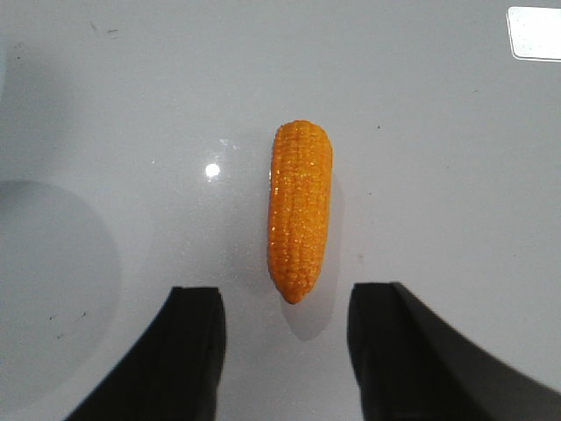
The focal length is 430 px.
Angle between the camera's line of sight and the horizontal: 64 deg
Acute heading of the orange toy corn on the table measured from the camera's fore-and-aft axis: 8 deg
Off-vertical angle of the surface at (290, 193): 85 deg
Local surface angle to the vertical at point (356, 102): 90 deg
